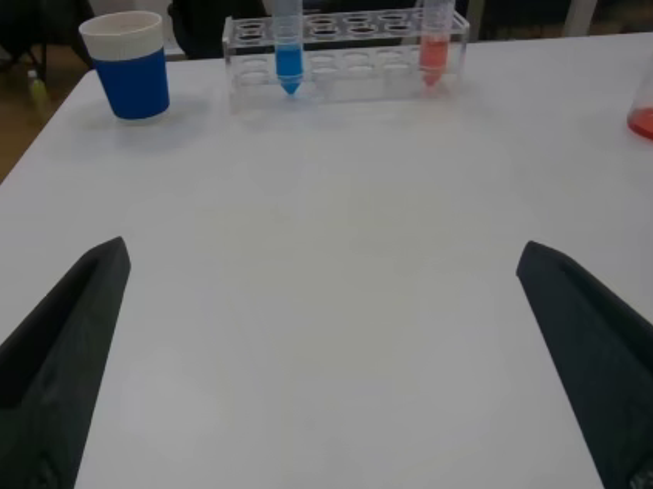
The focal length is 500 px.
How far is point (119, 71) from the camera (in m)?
0.464
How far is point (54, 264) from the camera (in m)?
0.350
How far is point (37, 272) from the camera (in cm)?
34.5
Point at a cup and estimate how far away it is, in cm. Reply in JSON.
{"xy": [124, 36], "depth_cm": 43.9}
